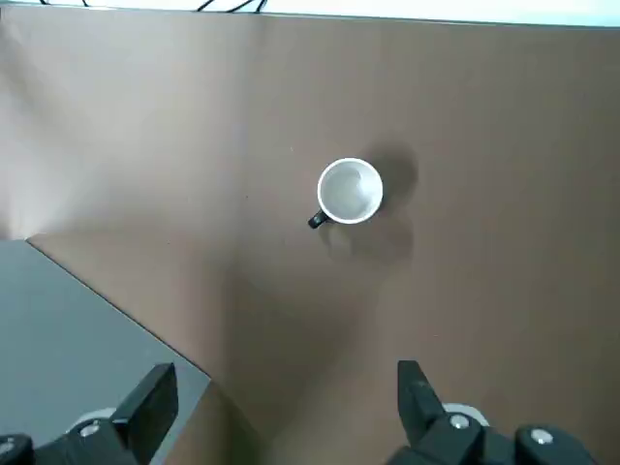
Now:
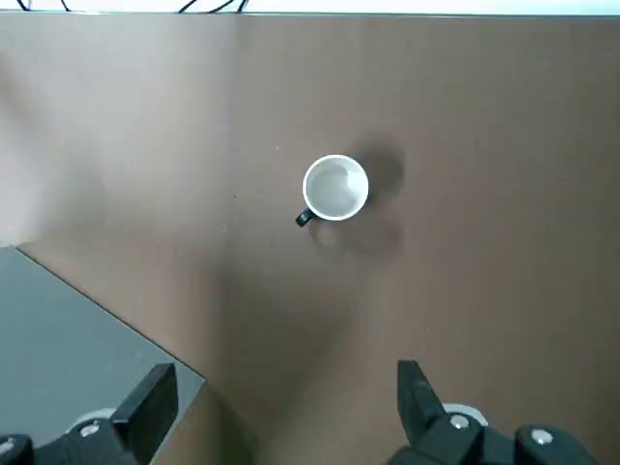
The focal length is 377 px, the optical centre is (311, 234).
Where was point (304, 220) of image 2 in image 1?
[317, 222]
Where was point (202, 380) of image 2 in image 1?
[209, 379]
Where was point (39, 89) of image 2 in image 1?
[54, 85]
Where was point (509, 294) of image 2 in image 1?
[517, 301]
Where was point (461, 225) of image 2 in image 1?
[472, 231]
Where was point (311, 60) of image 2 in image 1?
[327, 63]
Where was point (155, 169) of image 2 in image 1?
[168, 167]
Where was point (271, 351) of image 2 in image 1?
[279, 352]
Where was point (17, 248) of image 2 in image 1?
[29, 241]
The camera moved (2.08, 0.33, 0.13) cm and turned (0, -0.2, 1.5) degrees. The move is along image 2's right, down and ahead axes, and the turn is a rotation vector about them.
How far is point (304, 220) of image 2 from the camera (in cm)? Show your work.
In image 1: (317, 222)
Lens distortion: small
With the camera's turn undone = (317, 222) rotated by (0, 0.2, -1.5) degrees = (318, 222)
Disparity in x = 318 - 304 = 14 px
Pixels from centre = 318 - 311 = 7 px
Depth = (focal length * move right - pixels from centre * move ahead) / disparity = (377 * 2.08 - 7 * 0.13) / 14 = (784.16 - 0.91) / 14 = 783.25 / 14 = 55.9 cm
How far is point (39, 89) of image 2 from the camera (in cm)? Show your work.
In image 1: (54, 85)
Lens distortion: small
With the camera's turn undone = (54, 85) rotated by (0, 0.2, -1.5) degrees = (52, 92)
Disparity in x = 52 - 39 = 13 px
Pixels from centre = 52 - 311 = -259 px
Depth = (focal length * move right - pixels from centre * move ahead) / disparity = (377 * 2.08 - (-259) * 0.13) / 13 = (784.16 - (-33.67)) / 13 = 817.83 / 13 = 62.9 cm
